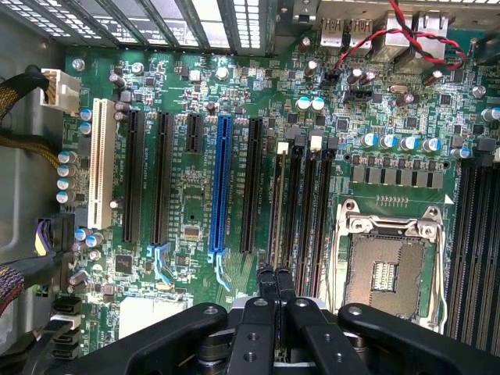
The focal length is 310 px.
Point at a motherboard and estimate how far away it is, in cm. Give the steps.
Position in the image: (212, 168)
Opposite edges: (59, 201), (460, 177)
Span in the image = √((460 − 59)² + (201 − 177)²) = 402 px
Physical span ≈ 27.2 cm
Distance = focal length × physical span ÷ span in the image = 310 × 27.2 ÷ 402 = 21.0 cm
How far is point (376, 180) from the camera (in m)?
0.20
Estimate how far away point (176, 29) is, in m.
0.18
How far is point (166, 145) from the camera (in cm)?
20.3
